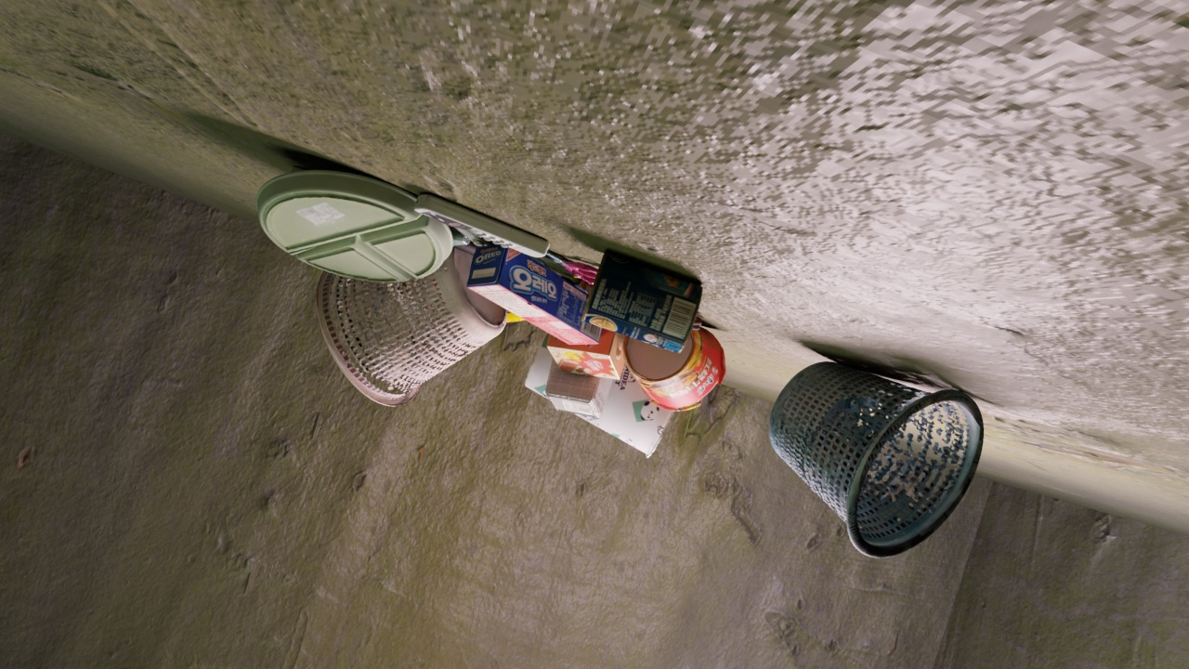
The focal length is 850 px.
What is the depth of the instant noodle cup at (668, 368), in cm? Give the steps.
Endpoints: (628, 367), (726, 367)
True span ≈ 14.2 cm
Span in pixels = 726 − 628 = 98 px
Depth = focal length × true span ÷ span in pixels = 850 × 14.2 ÷ 98 = 123.2 cm
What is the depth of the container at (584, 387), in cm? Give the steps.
Endpoints: (546, 383), (605, 400)
True span ≈ 9.5 cm
Span in pixels = √((605 − 546)² + (400 − 383)²) = 61 px
Depth = focal length × true span ÷ span in pixels = 850 × 9.5 ÷ 61 = 132.4 cm
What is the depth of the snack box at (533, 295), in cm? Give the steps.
Endpoints: (472, 257), (601, 331)
True span ≈ 18.5 cm
Span in pixels = √((601 − 472)² + (331 − 257)²) = 149 px
Depth = focal length × true span ÷ span in pixels = 850 × 18.5 ÷ 149 = 105.5 cm
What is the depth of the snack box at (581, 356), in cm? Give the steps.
Endpoints: (546, 343), (626, 359)
True span ≈ 11.8 cm
Span in pixels = √((626 − 546)² + (359 − 343)²) = 82 px
Depth = focal length × true span ÷ span in pixels = 850 × 11.8 ÷ 82 = 122.3 cm
